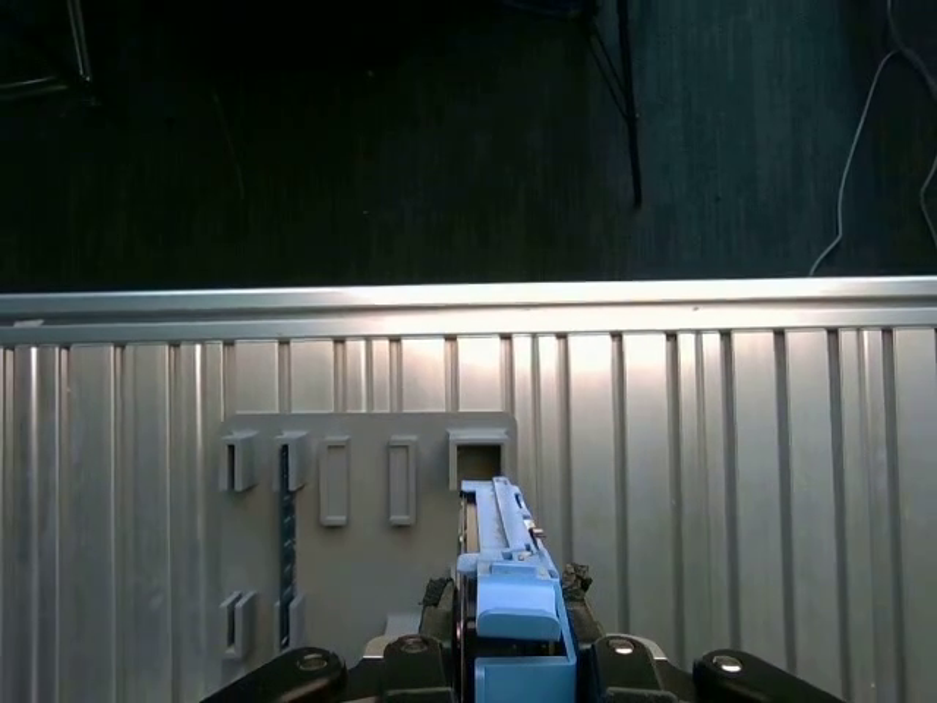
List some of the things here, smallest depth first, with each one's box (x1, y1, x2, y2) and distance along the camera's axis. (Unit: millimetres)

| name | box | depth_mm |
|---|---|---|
| black metal stand | [0, 0, 92, 101] | 1049 |
| black metal stand | [616, 0, 643, 208] | 1062 |

